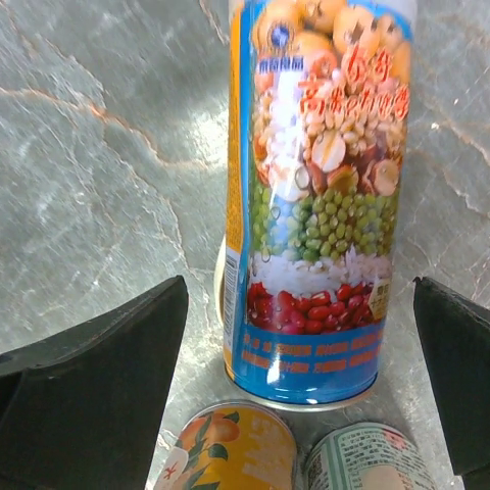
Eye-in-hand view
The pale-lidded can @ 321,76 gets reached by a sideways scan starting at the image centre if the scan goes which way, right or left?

Right.

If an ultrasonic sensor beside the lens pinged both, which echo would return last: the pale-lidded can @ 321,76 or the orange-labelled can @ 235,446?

The orange-labelled can.

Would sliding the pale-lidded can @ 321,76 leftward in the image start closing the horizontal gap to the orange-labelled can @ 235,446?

Yes.

